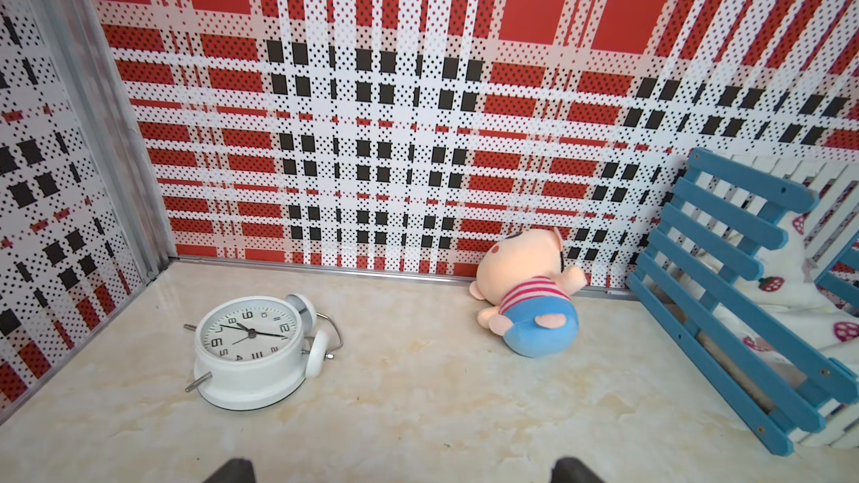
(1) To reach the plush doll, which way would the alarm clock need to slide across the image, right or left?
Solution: right
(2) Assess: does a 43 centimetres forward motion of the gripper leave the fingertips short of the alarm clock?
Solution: no
